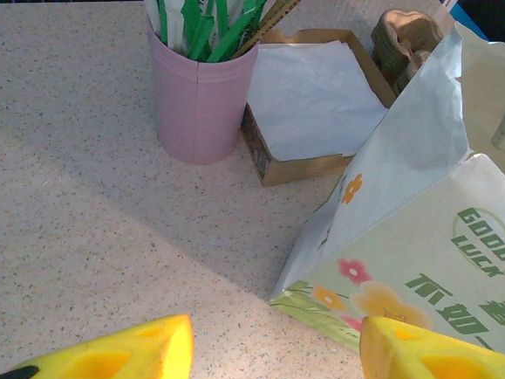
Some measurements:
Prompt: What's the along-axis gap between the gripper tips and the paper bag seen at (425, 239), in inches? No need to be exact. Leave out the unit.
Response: 3

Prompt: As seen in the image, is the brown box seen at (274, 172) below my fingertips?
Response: no

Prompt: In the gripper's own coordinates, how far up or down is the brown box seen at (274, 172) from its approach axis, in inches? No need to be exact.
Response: 3 down

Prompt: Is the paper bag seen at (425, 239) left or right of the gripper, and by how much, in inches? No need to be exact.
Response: 3 to the right

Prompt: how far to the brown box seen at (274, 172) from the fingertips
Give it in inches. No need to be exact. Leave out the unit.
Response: 13

